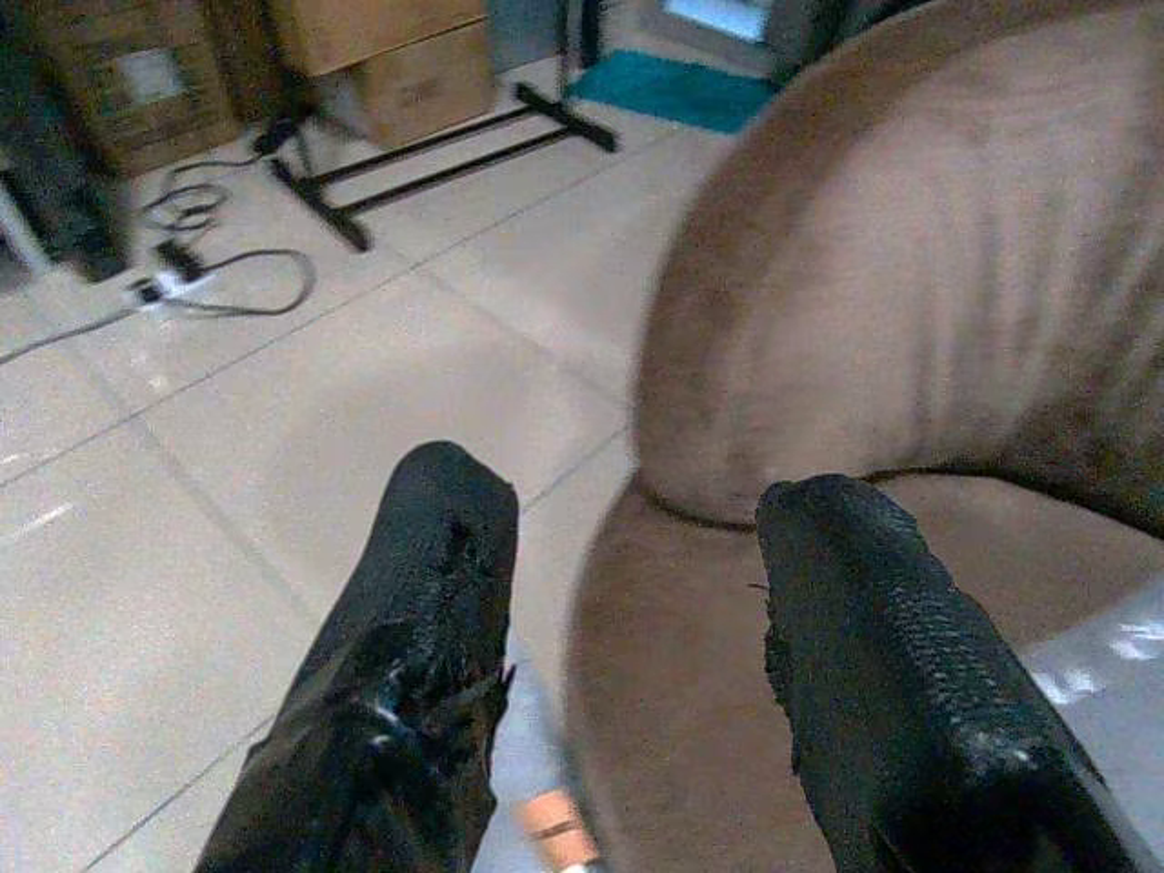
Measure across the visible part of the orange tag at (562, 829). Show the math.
Physical size ≈ 3.2 cm
Edges: (537, 843), (582, 820)
Apparent size = √((582 - 537)² + (843 - 820)²) = 51 px
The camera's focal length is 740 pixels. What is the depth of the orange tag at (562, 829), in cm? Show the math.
Depth = focal length × physical size / apparent size = 740 × 3.2 / 51 = 46.4 cm
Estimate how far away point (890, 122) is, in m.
0.460
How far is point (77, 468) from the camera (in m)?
1.056
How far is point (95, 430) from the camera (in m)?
1.103
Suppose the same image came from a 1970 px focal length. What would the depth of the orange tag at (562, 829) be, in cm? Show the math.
Depth = focal length × physical size / apparent size = 1970 × 3.2 / 51 = 123.6 cm
